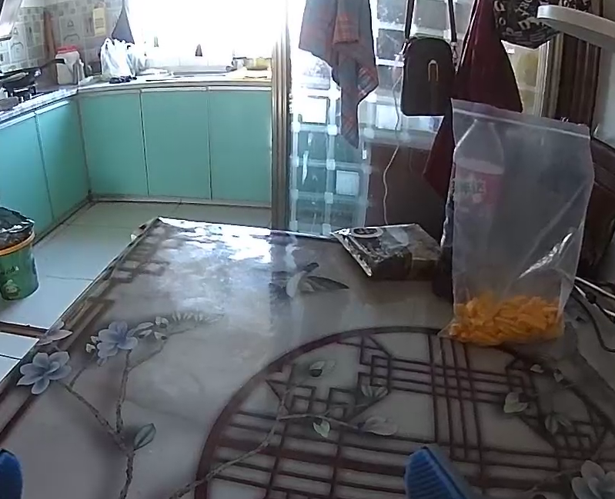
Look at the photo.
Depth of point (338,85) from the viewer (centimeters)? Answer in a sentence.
It's about 112.9cm away.

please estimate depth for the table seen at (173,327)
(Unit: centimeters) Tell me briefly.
Looks like 51.5cm.

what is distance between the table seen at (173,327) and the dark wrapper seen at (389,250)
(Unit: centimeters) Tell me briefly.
Straight line: 30.9cm.

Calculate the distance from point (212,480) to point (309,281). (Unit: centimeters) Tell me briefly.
Roughly 33.0cm.

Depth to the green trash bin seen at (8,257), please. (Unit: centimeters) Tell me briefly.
Depth: 174.5cm.

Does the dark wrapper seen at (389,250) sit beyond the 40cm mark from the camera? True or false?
true

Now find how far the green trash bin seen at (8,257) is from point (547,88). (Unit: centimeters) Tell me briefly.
~205.9cm

